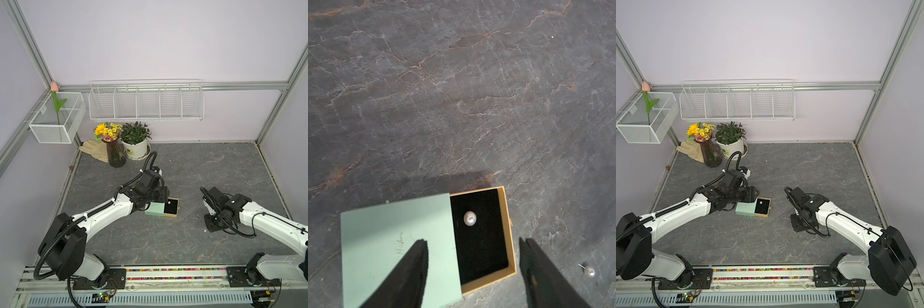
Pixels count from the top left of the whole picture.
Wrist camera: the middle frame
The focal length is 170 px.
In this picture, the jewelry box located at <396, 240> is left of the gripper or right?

Left

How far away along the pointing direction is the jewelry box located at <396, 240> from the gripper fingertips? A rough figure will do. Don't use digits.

Four centimetres

